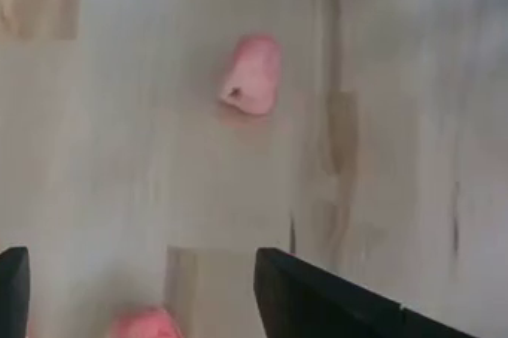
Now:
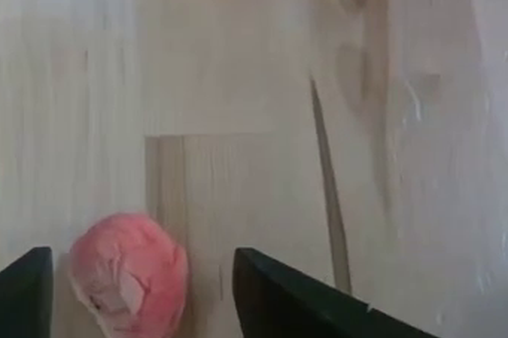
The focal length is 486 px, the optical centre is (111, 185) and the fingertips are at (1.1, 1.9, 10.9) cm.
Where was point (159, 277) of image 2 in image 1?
out of view
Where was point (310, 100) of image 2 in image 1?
[288, 233]
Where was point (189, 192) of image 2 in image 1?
[194, 294]
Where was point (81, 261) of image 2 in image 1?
out of view
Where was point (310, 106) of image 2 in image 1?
[288, 237]
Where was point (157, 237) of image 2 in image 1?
[167, 332]
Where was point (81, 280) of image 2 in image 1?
out of view
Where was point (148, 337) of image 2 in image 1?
out of view
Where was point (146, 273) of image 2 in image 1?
out of view
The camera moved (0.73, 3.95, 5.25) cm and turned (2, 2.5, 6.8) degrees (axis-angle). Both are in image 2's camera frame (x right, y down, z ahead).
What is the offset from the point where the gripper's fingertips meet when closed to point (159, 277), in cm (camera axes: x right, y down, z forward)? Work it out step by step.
Match in image 1: out of view, so can't triangulate
Depth by eye ≈ 9.9 cm
Right of the camera = (x − centre x) × depth / focal length = (159 − 111) × 9.9 / 486 = 1.0 cm
Down from the camera = (y − centre y) × depth / focal length = (277 − 185) × 9.9 / 486 = 1.9 cm
Offset = (right, down, depth) − fingertips = (1.0, 1.9, 9.9) − (1.1, 1.9, 10.9) = (-0.1, 0.0, -1.0) cm
Is that point where the fingertips would close? yes
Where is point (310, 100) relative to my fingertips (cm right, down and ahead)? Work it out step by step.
Match in image 1: (288, 233)
Lens distortion: small
With the camera's turn undone = (288, 233) rotated by (-2, -2.5, -6.8) degrees = (270, 229)
Shift in y = 229 − 100 = 129 px
Pixels from centre = 229 − 185 = 44 px
Depth = (focal length × move down − pixels from centre × move ahead) / shift = (486 × 3.95 − 44 × 5.25) / 129 = (1919.7 − 231) / 129 = 1688.7 / 129 = 13.1 cm
Right of the camera = (x − centre x) × depth / focal length = (310 − 111) × 13.1 / 486 = 5.4 cm
Down from the camera = (y − centre y) × depth / focal length = (100 − 185) × 13.1 / 486 = -2.3 cm
Offset = (right, down, depth) − fingertips = (5.4, -2.3, 13.1) − (1.1, 1.9, 10.9) = (4.3, -4.2, 2.2) cm
Is that point where the fingertips would close? no
